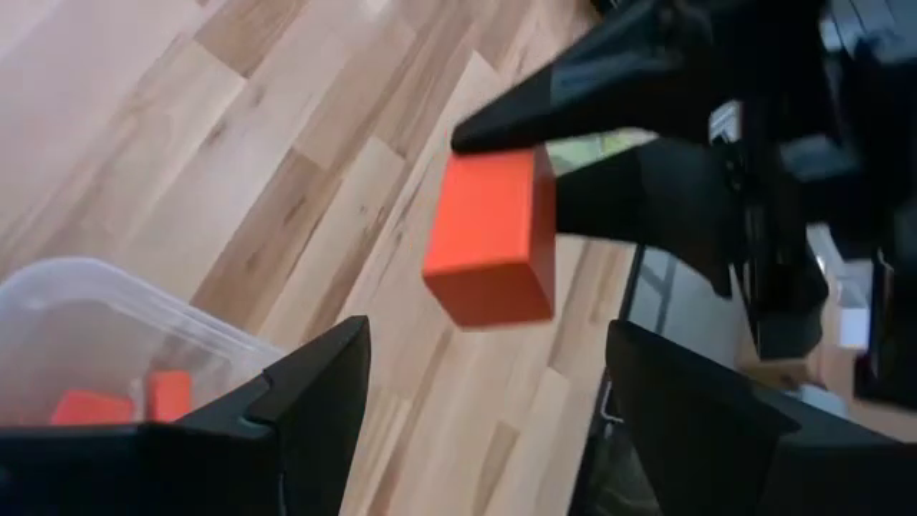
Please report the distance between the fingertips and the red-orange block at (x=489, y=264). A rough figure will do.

2 centimetres

